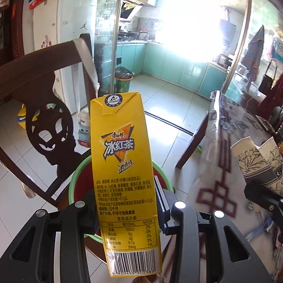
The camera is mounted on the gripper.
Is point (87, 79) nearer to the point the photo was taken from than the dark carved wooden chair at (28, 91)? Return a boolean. False
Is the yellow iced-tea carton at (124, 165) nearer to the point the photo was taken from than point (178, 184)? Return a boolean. True
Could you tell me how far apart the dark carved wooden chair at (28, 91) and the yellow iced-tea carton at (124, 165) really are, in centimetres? 35.2
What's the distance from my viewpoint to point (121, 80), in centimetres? 170.1
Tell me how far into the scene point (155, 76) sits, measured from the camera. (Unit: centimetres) 261.6
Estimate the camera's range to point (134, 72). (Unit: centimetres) 238.8
